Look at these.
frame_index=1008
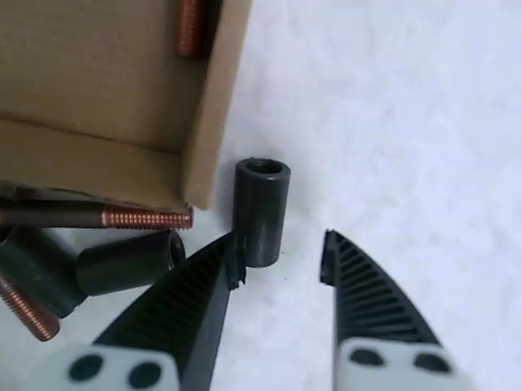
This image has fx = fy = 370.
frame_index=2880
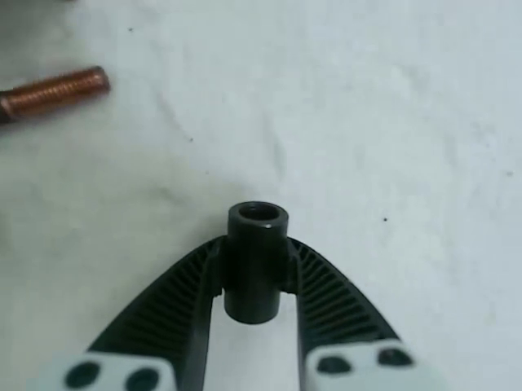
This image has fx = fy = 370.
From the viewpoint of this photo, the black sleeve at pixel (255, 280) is 12.2cm away.
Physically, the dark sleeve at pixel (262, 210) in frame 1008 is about 3.8cm in length.
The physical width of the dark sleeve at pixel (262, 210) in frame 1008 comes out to 1.7cm.
